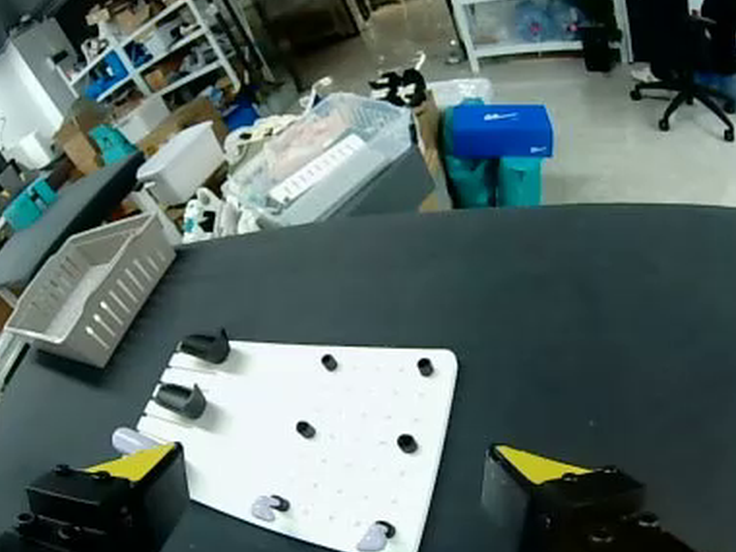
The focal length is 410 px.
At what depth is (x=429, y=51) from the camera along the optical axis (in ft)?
10.91

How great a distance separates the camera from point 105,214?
1.25 m

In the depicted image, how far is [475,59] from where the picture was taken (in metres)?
2.65

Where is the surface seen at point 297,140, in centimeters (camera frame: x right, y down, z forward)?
(-18.6, -37.0, 105.3)

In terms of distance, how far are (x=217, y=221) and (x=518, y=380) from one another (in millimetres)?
940

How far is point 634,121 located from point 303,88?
120.01 inches

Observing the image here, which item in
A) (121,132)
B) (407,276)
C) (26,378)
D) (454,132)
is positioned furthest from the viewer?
(121,132)

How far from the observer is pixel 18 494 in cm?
33.9

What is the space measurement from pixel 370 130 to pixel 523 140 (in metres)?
0.56

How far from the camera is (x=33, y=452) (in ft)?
1.27

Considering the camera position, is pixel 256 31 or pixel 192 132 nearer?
pixel 192 132

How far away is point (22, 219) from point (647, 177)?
308.9 cm

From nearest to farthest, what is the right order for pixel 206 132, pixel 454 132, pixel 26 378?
pixel 26 378
pixel 454 132
pixel 206 132

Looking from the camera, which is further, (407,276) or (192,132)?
(192,132)

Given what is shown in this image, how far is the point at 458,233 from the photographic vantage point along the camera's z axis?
0.40 m

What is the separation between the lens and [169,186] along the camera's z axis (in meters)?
1.63

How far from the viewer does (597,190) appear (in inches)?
57.54

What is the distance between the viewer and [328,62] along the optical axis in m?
4.17

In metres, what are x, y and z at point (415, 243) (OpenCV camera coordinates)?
(0.048, -0.034, 0.412)

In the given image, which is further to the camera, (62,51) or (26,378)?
(62,51)

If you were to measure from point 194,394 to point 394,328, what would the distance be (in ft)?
0.58

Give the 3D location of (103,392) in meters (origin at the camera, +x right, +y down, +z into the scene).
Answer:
(-0.333, 0.144, 0.423)

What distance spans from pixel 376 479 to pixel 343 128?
0.89 metres
